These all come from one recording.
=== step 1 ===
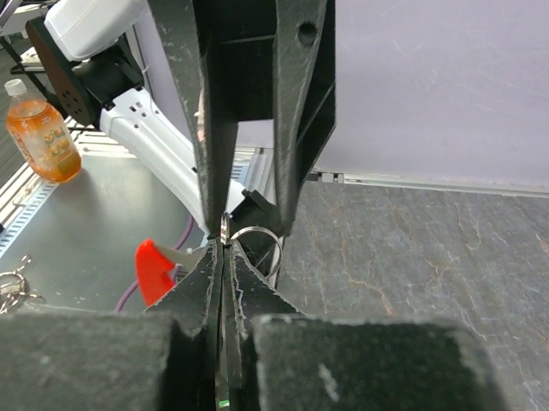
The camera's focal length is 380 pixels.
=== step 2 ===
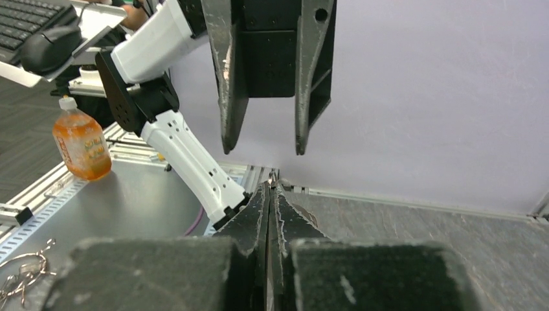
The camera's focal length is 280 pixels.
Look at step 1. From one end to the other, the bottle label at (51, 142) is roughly 0.134 m.
